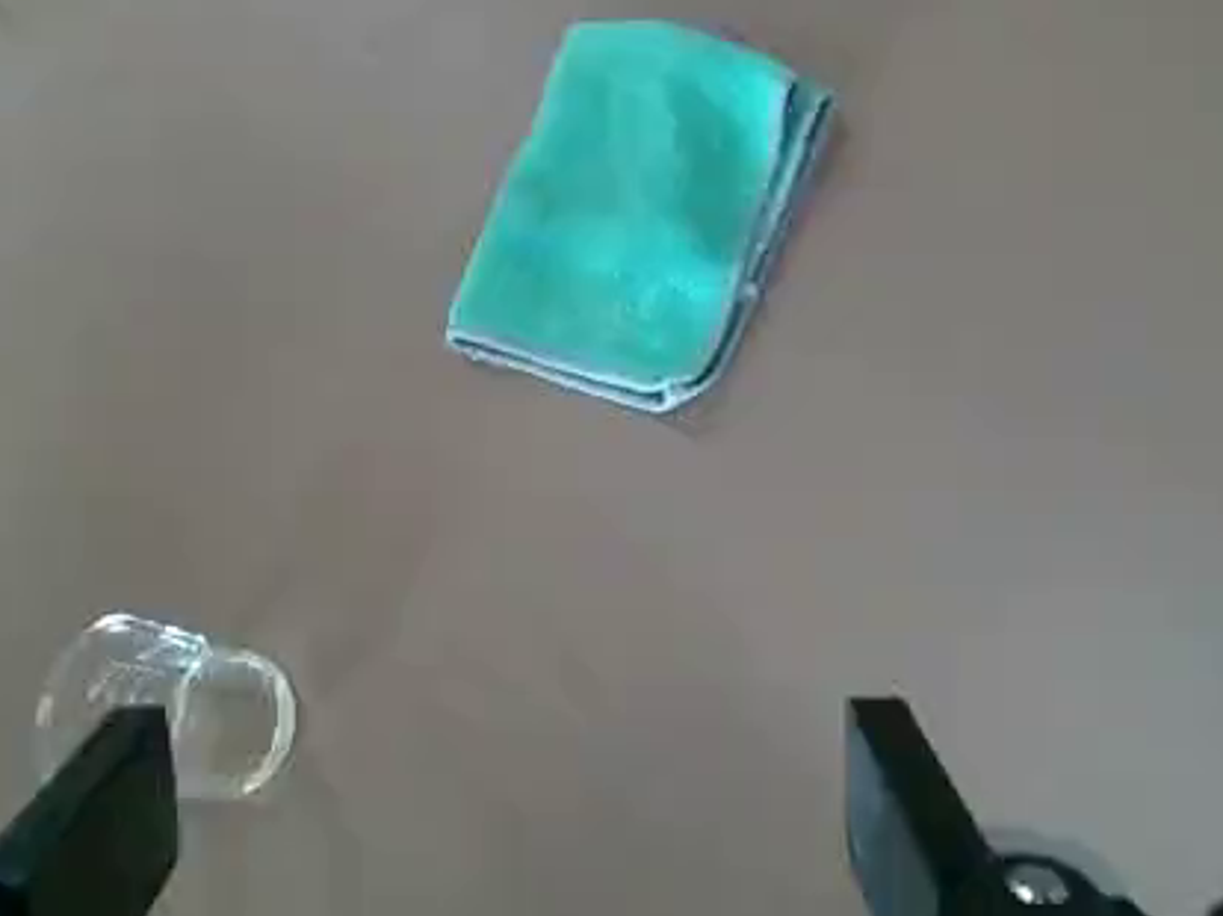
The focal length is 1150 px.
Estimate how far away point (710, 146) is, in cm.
43.7
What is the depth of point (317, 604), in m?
0.439
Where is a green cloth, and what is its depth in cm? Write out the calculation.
Position in the image: (642, 211)
Edge pixels: (570, 381), (712, 37)
Span in the image = √((712 − 570)² + (381 − 37)²) = 372 px
Physical span ≈ 14.5 cm
Distance from the camera = focal length × physical span / span in the image = 1150 × 14.5 / 372 = 44.8 cm
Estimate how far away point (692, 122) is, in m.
0.441
